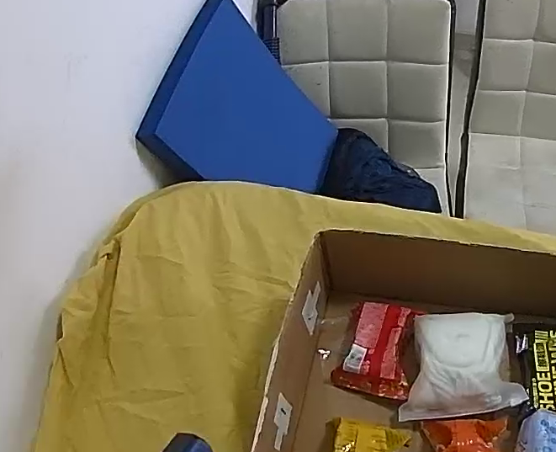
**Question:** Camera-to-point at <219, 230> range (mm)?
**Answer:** 676

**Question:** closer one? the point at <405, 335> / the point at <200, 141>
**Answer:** point at <405, 335>

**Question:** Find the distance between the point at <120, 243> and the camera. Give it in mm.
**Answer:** 646

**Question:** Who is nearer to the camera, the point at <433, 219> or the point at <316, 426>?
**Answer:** point at <316, 426>

